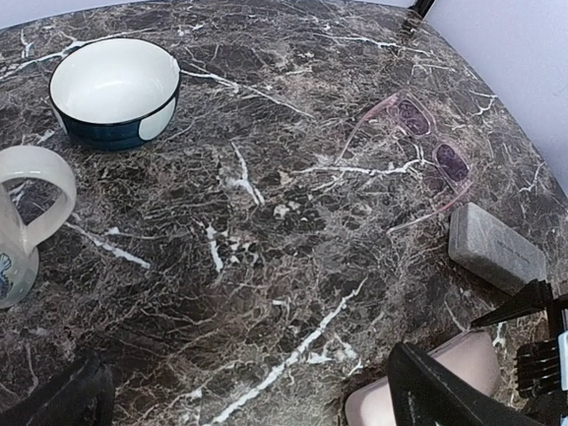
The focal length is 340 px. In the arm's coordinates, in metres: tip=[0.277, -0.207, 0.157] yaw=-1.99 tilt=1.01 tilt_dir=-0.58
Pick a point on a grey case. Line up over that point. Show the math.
Grey case: pixel (485, 246)
Going straight down, the gripper lands at: (201, 377)
Gap right in the picture: about 0.283 m
Gap up in the picture: about 0.102 m
Picture right, in the arm's axes = (cos(yaw), sin(yaw)) = (cos(-1.99), sin(-1.99)) = (-0.407, -0.913)
Picture up, in the arm's axes = (-sin(yaw), cos(yaw)) = (0.913, -0.407)
Move = gap right * picture right + gap up * picture up = 0.283 * (-0.407, -0.913) + 0.102 * (0.913, -0.407) = (-0.022, -0.300) m
New position = tip + move = (0.277, -0.207) + (-0.022, -0.300) = (0.255, -0.507) m
Length of the move = sqrt((-0.022)^2 + (-0.300)^2) = 0.301 m
Lined up already (within 0.02 m)? 0.301 >= 0.02, so no
